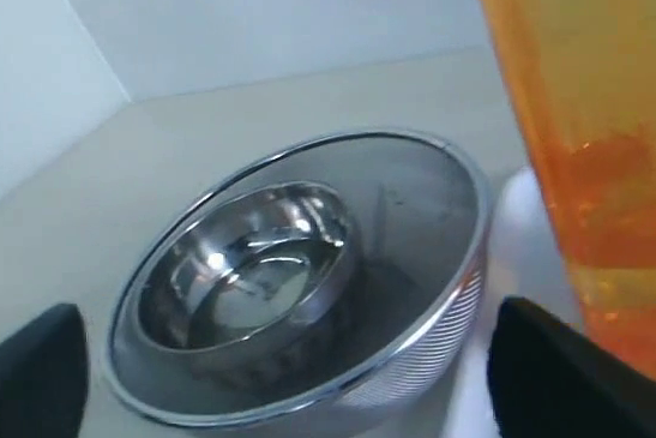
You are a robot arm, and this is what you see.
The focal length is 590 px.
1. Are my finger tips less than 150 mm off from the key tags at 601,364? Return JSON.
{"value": null}
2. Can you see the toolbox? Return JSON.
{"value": false}
3. How far ahead along the tool axis is the small bowl at 250,262 from the TCP (mm)? Return JSON.
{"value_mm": 233}
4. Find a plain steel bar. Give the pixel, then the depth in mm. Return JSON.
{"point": null, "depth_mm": null}
